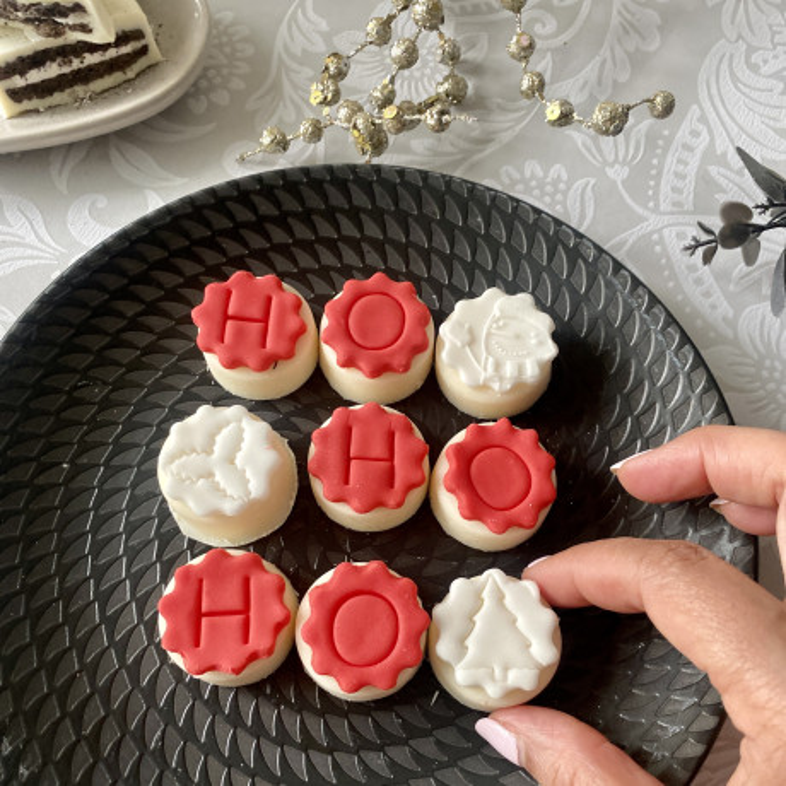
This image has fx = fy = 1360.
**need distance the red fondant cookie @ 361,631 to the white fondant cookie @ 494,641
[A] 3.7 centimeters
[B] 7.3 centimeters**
A

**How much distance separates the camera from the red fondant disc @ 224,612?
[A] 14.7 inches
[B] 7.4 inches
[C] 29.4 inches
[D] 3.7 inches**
A

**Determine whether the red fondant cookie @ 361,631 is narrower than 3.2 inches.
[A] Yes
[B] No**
A

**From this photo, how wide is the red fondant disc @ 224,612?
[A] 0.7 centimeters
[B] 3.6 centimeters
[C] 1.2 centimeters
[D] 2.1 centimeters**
B

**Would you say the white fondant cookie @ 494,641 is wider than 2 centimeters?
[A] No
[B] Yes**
B

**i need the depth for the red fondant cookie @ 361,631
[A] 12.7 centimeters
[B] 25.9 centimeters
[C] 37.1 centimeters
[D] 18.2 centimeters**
C

